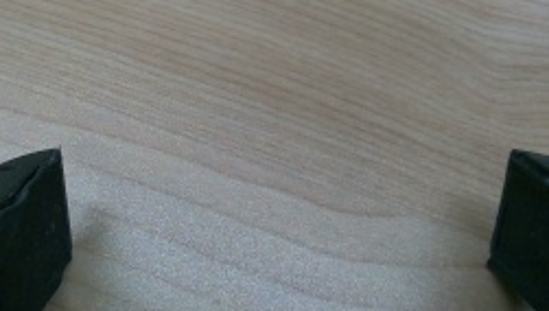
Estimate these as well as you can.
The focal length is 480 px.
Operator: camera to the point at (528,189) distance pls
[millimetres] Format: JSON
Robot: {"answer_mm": 80}
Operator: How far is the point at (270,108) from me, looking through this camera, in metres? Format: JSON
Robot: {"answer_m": 0.113}
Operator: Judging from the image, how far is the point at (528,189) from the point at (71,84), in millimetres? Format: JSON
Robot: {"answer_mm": 100}
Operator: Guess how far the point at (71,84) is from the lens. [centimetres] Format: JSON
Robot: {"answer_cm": 11.3}
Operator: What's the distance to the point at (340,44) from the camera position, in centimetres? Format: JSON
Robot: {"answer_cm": 12.3}
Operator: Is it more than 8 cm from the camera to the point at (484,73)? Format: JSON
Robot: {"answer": true}
